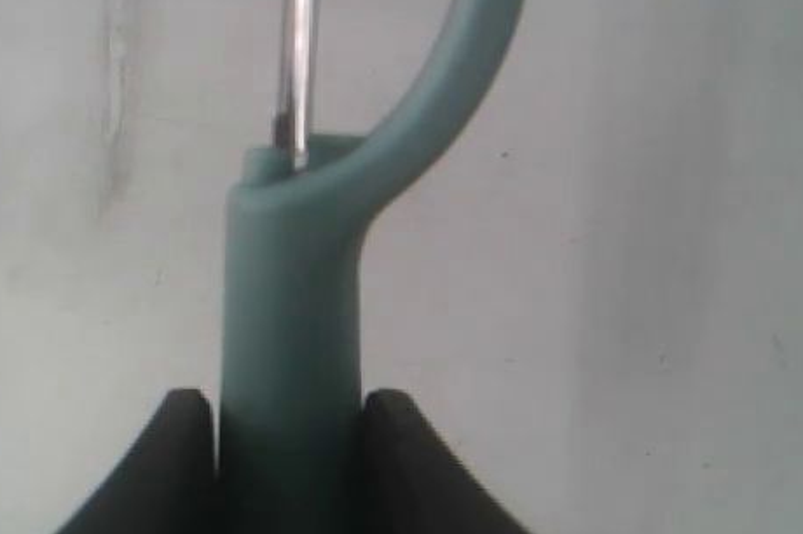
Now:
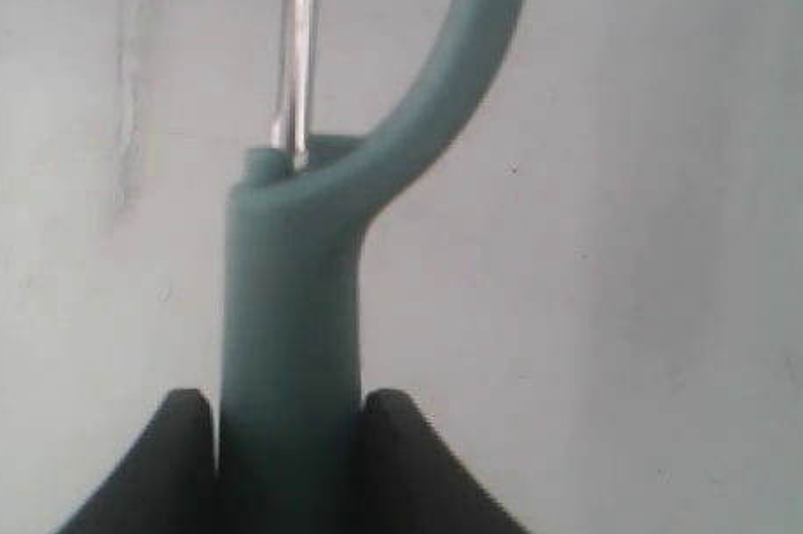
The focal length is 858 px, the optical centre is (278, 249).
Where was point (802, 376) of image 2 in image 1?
[793, 361]
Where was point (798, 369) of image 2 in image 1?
[790, 354]
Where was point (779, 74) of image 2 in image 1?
[772, 57]
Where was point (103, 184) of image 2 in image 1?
[91, 171]
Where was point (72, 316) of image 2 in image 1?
[60, 305]
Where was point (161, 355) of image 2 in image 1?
[151, 343]
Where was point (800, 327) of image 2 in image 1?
[792, 312]
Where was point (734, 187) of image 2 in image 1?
[726, 172]
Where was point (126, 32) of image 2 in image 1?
[113, 16]
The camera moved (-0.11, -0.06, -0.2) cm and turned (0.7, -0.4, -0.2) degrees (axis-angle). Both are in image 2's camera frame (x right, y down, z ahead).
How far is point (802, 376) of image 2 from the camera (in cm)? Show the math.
In image 1: (793, 361)
Lens distortion: small
Corrected for the turn = (793, 361) rotated by (-0.7, 0.4, 0.2) degrees = (802, 374)
Disparity in y = 374 - 376 = -2 px, too small to triangulate
Depth by eye ≈ 21.6 cm
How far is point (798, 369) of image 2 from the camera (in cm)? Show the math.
In image 1: (790, 354)
Lens distortion: small
Corrected for the turn = (790, 354) rotated by (-0.7, 0.4, 0.2) degrees = (799, 367)
Disparity in y = 367 - 369 = -2 px, too small to triangulate
Depth by eye ≈ 21.6 cm
